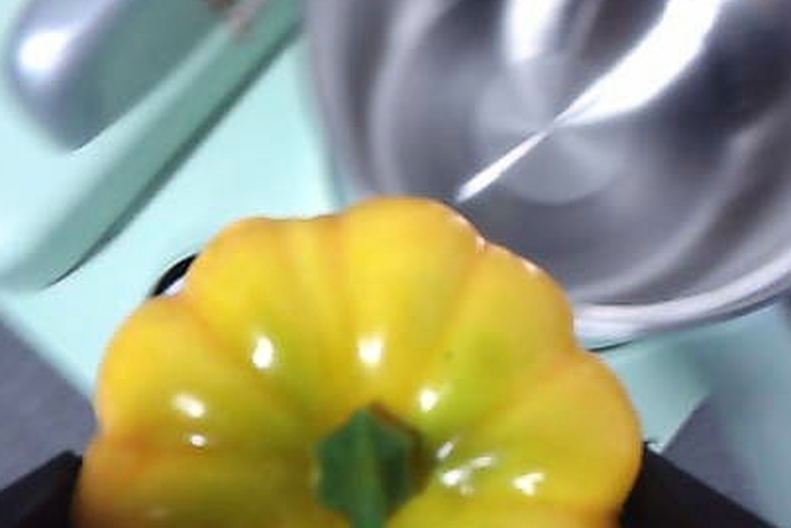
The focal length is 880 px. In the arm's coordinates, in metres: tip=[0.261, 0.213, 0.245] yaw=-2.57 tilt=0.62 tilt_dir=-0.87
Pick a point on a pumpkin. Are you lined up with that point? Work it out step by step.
Pumpkin: pixel (362, 464)
Where the gripper would land if lowered straight down: (356, 478)
Offset right in the picture ≈ 0.003 m
Offset up in the picture ≈ 0.001 m
Picture right, in the arm's axes = (cos(yaw), sin(yaw)) = (cos(-2.57), sin(-2.57)) = (-0.841, -0.541)
Picture up, in the arm's axes = (-sin(yaw), cos(yaw)) = (0.541, -0.841)
Move = offset right × picture right + offset up × picture up = 0.003 × (-0.841, -0.541) + 0.001 × (0.541, -0.841) = (-0.002, -0.002) m
Goal = tip + move = (0.261, 0.213) + (-0.002, -0.002) = (0.259, 0.211) m
Length of the move = √((-0.002)² + (-0.002)²) = 0.003 m
Lined up (within 0.02 m)? 0.003 < 0.02, so yes
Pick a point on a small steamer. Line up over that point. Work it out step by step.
Small steamer: pixel (631, 34)
Where the gripper would land if lowered straight down: (356, 478)
Offset right in the picture ≈ 0.077 m
Offset up in the picture ≈ 0.140 m
Picture right, in the arm's axes = (cos(yaw), sin(yaw)) = (cos(-2.57), sin(-2.57)) = (-0.841, -0.541)
Picture up, in the arm's axes = (-sin(yaw), cos(yaw)) = (0.541, -0.841)
Move = offset right × picture right + offset up × picture up = 0.077 × (-0.841, -0.541) + 0.140 × (0.541, -0.841) = (0.011, -0.159) m
Goal = tip + move = (0.261, 0.213) + (0.011, -0.159) = (0.272, 0.054) m
Length of the move = √(0.011² + (-0.159)²) = 0.159 m
Lined up before the move (within 0.02 m)? 0.159 ≥ 0.02, so no
